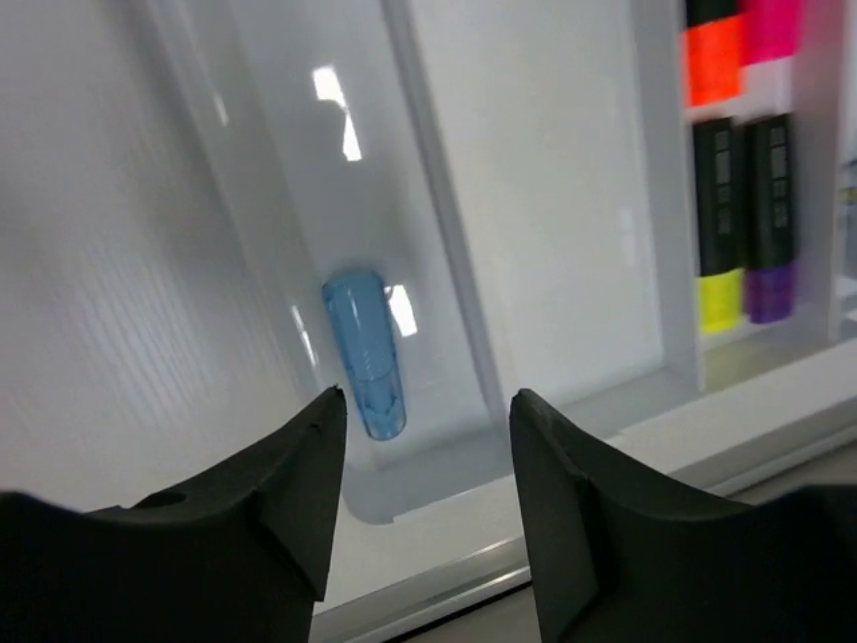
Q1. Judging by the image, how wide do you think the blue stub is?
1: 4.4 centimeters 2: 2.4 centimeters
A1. 2

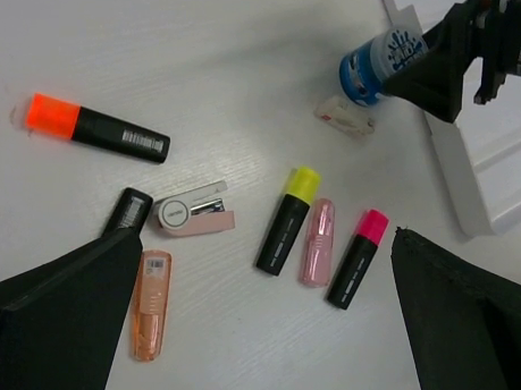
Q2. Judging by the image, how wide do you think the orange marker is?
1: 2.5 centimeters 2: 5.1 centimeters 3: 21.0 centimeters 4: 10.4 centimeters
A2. 1

